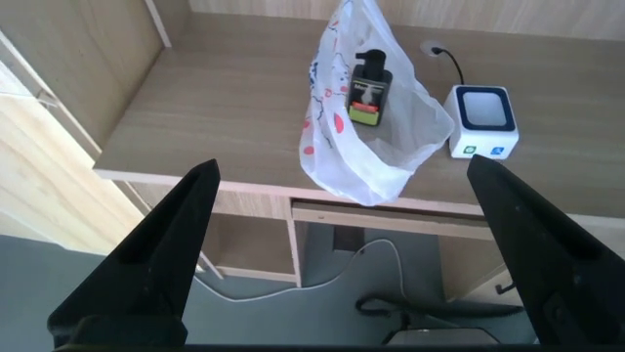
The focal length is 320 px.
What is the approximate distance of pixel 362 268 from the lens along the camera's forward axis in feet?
3.635

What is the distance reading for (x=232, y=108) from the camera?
578 mm

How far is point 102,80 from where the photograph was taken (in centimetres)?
53.4

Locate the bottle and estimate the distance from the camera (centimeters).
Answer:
(368, 88), 49.0 centimeters

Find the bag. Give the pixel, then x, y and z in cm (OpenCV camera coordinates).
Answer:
(332, 146), at (3.2, -5.2, 45.8)

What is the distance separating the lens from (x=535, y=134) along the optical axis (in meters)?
0.548

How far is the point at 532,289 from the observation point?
3.63 inches

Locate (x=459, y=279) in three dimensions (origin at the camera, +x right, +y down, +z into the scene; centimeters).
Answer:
(43.6, 27.7, 94.8)

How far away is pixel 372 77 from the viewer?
478 millimetres

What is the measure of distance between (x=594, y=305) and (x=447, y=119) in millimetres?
454

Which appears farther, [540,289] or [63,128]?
[63,128]

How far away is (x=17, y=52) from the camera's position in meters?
0.400

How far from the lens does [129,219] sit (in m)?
0.755

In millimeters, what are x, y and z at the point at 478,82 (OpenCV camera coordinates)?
(323, -194, 622)

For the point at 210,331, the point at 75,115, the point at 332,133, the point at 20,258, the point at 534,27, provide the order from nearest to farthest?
the point at 332,133, the point at 75,115, the point at 534,27, the point at 210,331, the point at 20,258

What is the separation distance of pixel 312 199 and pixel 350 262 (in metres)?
0.608

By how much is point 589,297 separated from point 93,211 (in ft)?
2.907

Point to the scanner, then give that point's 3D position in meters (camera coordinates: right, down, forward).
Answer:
(481, 122), at (0.260, -0.092, 0.489)

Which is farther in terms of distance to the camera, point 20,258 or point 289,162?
point 20,258

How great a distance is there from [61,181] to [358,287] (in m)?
0.853
